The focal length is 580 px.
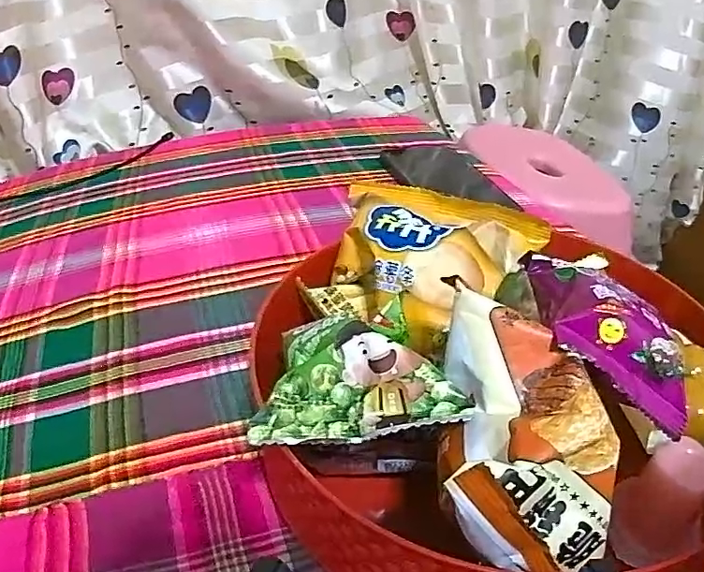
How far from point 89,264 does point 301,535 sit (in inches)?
11.24

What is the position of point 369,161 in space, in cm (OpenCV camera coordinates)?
(1.4, -12.2, 55.3)

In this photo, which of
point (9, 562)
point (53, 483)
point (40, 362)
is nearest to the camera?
point (9, 562)

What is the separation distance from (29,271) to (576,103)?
0.807m

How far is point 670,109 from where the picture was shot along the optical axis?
0.788 meters

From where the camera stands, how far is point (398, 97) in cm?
79.7

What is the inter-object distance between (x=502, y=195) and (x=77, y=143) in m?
0.499

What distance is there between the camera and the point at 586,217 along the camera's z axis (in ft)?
2.054

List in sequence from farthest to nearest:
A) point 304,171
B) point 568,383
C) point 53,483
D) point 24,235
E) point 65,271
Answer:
point 304,171, point 24,235, point 65,271, point 53,483, point 568,383

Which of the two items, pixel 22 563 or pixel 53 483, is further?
pixel 53 483

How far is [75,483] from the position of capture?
0.731ft

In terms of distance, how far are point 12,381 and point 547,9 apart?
0.788 metres

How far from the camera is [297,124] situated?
26.12 inches

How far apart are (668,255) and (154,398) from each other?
107.0cm

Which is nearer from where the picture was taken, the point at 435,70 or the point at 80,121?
the point at 80,121

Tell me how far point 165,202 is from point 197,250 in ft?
0.354

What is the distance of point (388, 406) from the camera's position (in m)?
0.169

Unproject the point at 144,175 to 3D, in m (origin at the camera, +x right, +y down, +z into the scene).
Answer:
(-0.203, -0.115, 0.536)

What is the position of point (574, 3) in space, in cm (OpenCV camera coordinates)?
(29.2, -42.4, 71.4)

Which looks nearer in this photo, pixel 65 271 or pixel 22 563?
pixel 22 563

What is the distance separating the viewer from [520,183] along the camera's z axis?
0.650 meters

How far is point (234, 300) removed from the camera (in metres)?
0.340

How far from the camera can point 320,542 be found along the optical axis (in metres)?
0.171
